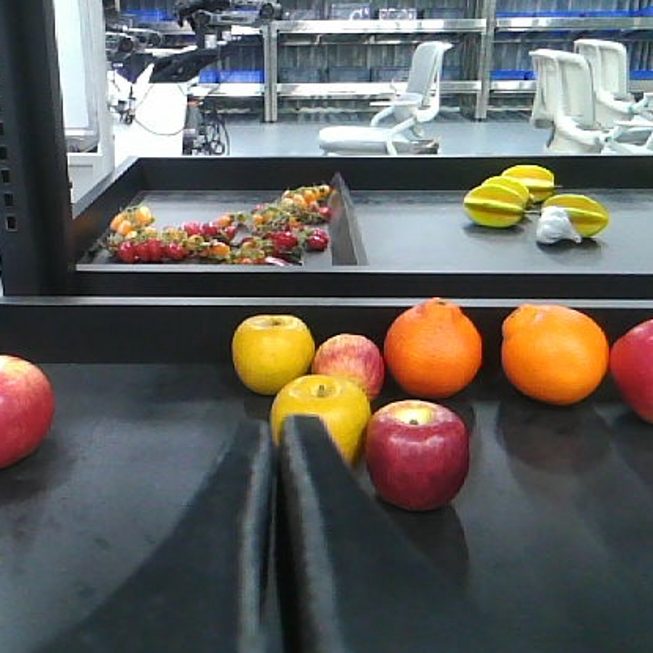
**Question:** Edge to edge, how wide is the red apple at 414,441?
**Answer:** 7.5 centimeters

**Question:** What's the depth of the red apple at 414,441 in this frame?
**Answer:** 56.9 centimeters

